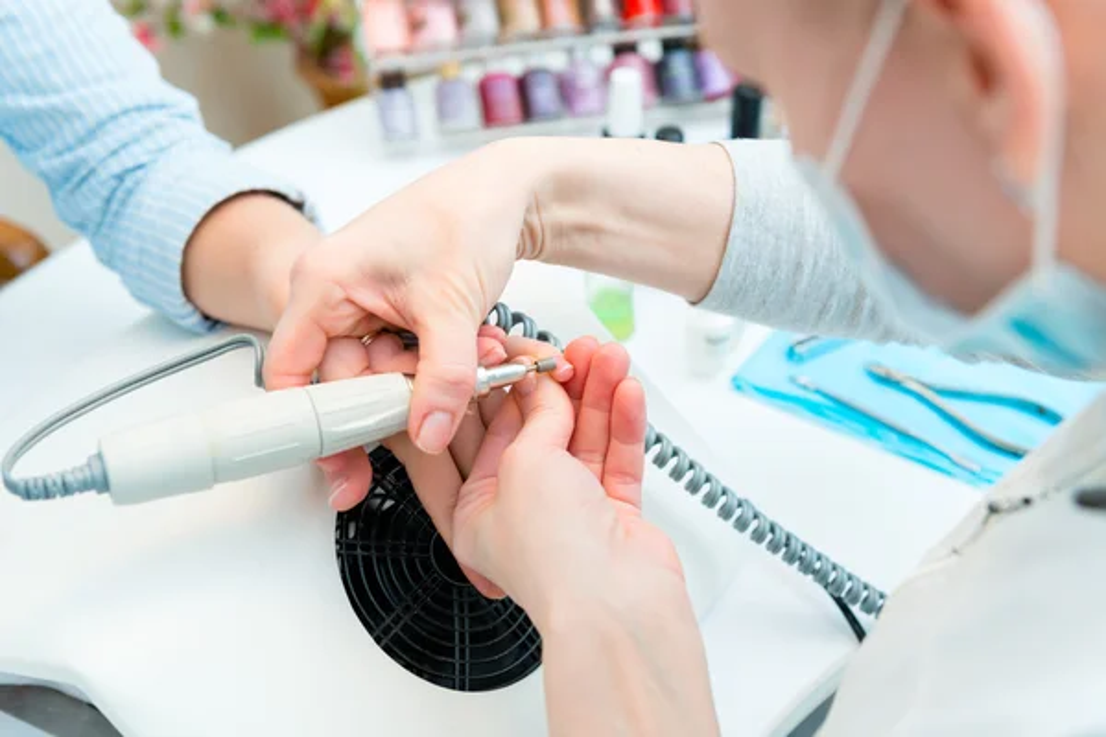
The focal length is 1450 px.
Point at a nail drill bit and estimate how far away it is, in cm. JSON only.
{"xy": [509, 374], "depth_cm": 48.1}
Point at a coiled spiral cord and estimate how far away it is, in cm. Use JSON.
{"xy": [732, 503], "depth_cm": 50.5}
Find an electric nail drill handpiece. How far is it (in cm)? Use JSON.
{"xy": [270, 433], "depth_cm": 44.2}
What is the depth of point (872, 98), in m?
0.370
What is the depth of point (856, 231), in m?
0.391
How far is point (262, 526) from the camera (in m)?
0.481
